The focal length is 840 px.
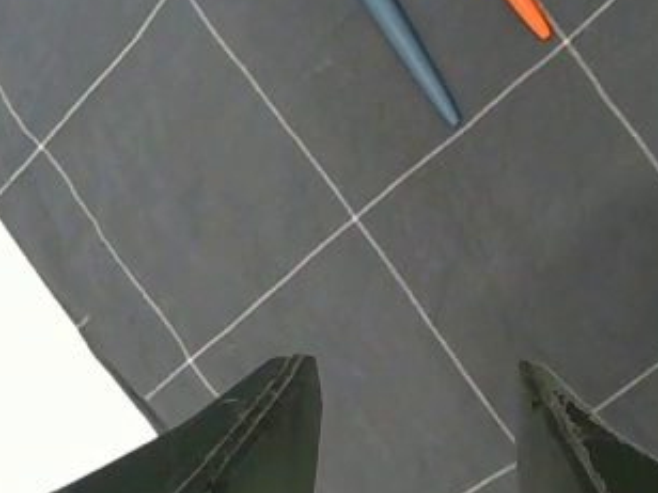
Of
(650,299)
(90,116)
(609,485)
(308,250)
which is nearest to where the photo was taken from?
(609,485)

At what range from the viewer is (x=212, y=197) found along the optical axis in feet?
0.983

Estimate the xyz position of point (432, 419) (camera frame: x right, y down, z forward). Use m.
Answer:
(0.035, 0.058, 0.278)

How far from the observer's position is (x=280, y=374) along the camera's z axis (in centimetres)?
12.9

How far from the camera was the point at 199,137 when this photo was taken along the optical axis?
0.298 m

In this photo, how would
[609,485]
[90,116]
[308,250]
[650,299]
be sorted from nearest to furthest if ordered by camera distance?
[609,485] → [650,299] → [308,250] → [90,116]

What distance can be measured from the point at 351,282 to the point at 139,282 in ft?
0.281

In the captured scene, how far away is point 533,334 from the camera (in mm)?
259

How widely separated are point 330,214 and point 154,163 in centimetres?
7.0

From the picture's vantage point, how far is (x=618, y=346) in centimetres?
24.8

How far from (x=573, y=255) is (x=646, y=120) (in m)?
0.045

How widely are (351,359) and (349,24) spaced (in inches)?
4.35

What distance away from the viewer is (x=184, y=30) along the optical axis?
0.963 feet

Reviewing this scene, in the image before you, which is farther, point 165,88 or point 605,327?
point 165,88

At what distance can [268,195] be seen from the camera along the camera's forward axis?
29.0 centimetres

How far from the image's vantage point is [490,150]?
0.257 metres

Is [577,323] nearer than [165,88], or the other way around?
[577,323]

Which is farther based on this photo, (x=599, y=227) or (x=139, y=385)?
(x=139, y=385)

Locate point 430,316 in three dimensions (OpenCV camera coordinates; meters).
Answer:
(0.033, 0.023, 0.272)

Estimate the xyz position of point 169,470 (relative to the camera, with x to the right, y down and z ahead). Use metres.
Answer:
(-0.017, 0.024, 0.093)

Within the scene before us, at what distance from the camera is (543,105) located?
0.248 metres

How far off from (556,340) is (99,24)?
19.3 centimetres

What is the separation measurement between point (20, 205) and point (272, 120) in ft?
0.384
